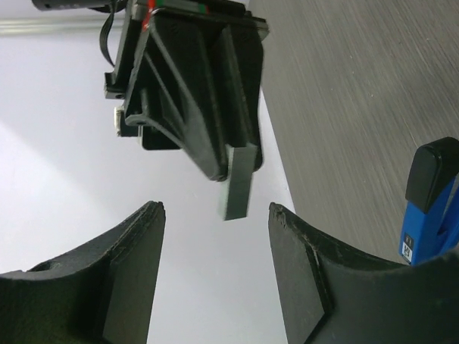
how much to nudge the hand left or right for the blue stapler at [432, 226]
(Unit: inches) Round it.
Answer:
Approximately 8 in right.
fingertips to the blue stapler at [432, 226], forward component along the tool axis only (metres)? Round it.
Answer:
0.05 m.
